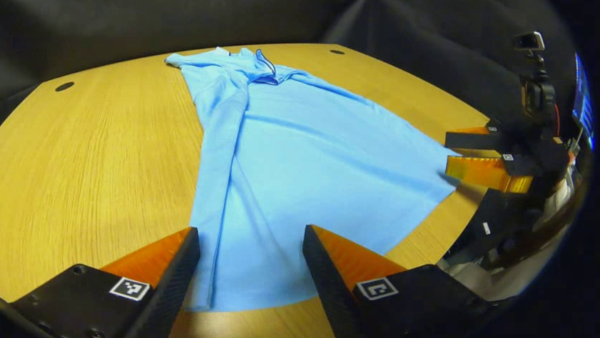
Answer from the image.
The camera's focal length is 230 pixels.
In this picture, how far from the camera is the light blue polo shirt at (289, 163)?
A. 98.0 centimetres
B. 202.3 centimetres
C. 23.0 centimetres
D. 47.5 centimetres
C.
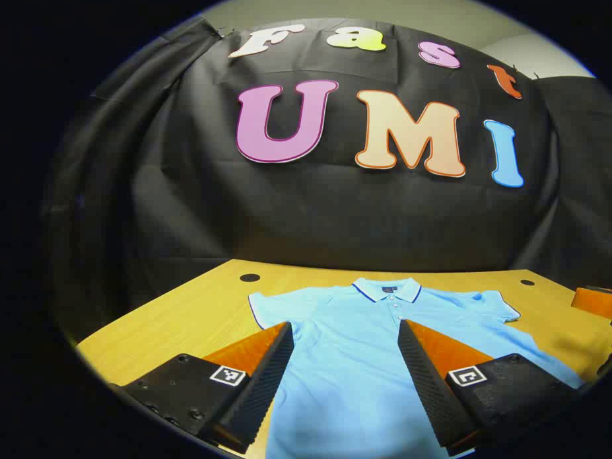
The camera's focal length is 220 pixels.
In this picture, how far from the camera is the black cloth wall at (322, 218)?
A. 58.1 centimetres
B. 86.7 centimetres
A.
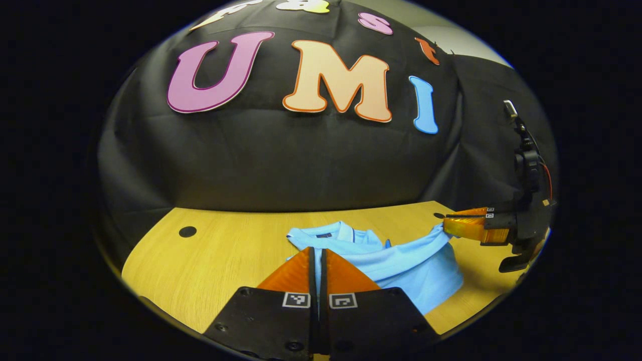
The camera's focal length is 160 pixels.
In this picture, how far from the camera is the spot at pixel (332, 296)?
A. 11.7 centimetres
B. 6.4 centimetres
B.
